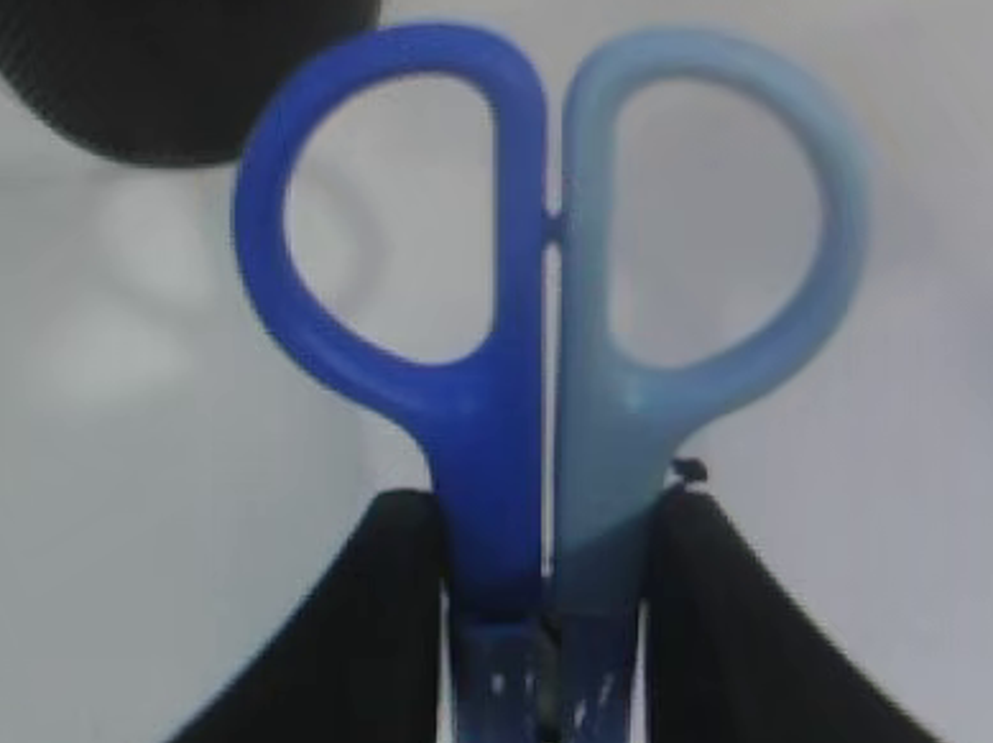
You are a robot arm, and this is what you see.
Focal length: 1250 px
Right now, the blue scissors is 0.6 cm from the gripper tips.
